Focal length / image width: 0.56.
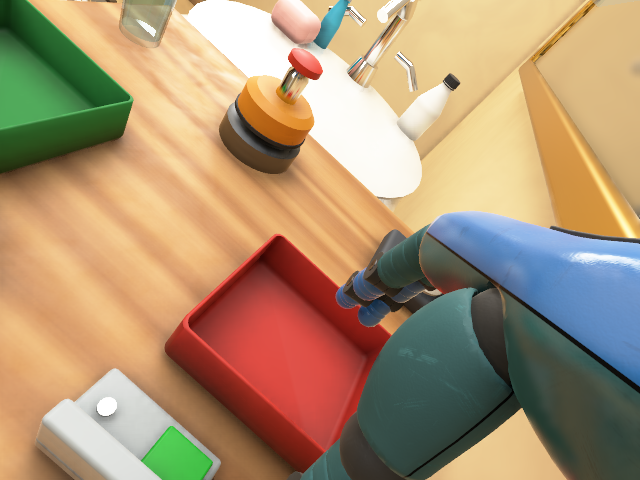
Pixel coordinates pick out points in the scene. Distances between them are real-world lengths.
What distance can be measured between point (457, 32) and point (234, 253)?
2.216 meters

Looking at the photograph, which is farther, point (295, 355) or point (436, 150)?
point (436, 150)

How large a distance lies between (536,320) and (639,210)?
257 millimetres

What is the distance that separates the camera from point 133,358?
9.74 inches

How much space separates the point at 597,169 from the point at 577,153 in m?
0.060

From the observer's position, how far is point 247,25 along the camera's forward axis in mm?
691

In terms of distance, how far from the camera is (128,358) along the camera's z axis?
9.67 inches

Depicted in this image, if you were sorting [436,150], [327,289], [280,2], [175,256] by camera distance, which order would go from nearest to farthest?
[175,256] < [327,289] < [280,2] < [436,150]

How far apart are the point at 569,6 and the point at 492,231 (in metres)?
2.370

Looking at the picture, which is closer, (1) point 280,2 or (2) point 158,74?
(2) point 158,74

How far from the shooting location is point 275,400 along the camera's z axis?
283 millimetres

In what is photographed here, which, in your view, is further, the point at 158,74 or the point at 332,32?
the point at 332,32

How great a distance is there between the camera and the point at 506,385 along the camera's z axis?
0.075 meters

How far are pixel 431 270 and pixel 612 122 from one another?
1.319 feet

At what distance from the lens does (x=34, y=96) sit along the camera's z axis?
0.321m

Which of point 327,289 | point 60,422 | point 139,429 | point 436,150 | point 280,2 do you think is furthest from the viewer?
point 436,150

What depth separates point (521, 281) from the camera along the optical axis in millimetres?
73

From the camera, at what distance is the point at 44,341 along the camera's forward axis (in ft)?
0.739

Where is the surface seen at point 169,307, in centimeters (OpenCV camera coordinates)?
(-11.5, 5.2, 28.2)

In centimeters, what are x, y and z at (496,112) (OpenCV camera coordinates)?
(68.7, -49.6, 143.6)

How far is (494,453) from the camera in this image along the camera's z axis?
275 mm

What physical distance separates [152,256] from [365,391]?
25.3 cm

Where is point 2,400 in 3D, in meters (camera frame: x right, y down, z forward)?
(-0.171, 0.087, 0.199)
